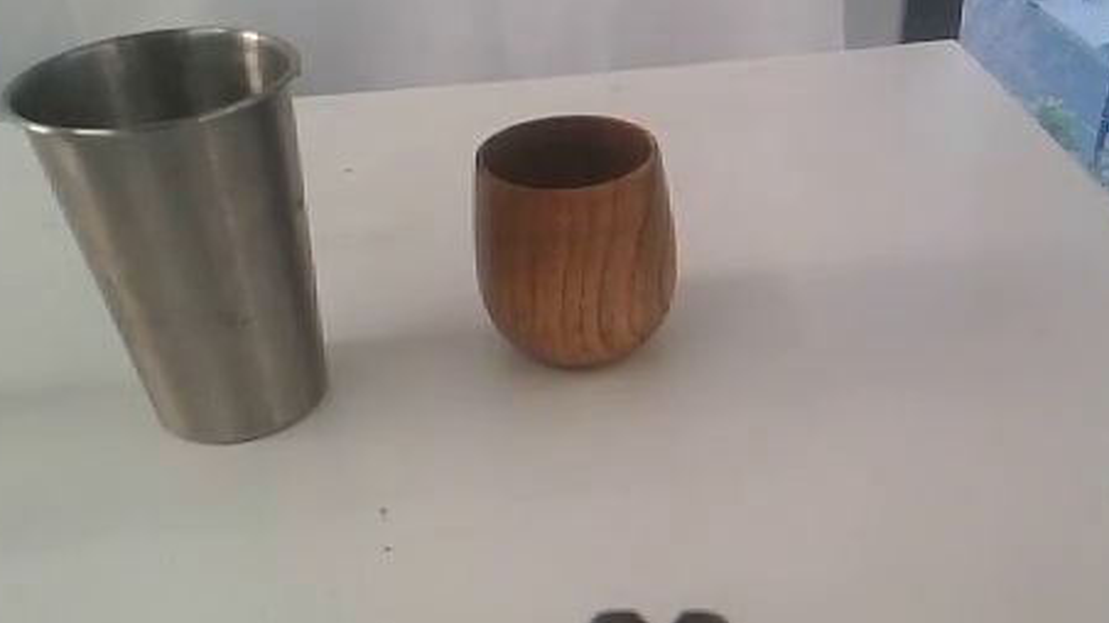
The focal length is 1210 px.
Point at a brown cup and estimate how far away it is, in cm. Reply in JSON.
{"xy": [572, 219], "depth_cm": 43.0}
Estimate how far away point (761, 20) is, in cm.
83.7
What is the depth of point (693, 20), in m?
0.827
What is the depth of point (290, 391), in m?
0.449
